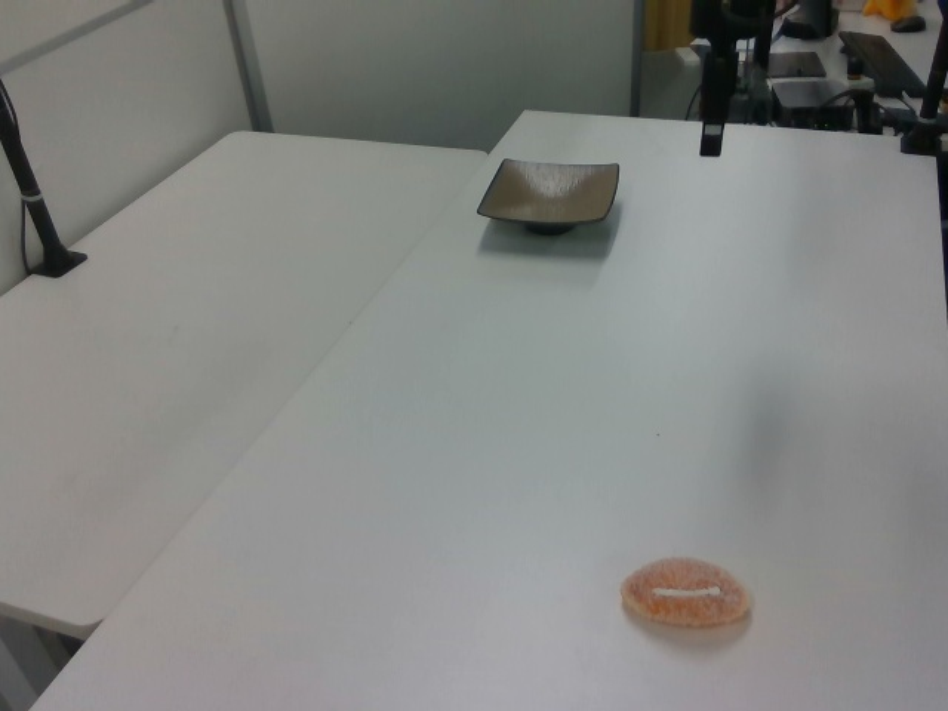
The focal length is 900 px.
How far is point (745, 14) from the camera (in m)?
0.896
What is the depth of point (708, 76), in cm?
90.1
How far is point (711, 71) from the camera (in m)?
0.898
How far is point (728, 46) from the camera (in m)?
0.912
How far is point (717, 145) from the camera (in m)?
0.947
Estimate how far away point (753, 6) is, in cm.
89.6
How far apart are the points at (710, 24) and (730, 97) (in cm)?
7.5
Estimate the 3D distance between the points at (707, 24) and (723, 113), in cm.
9.1
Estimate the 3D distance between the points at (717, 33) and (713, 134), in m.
0.099
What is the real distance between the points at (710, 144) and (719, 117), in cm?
4.0
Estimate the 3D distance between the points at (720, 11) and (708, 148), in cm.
13.6
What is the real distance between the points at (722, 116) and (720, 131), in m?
0.034
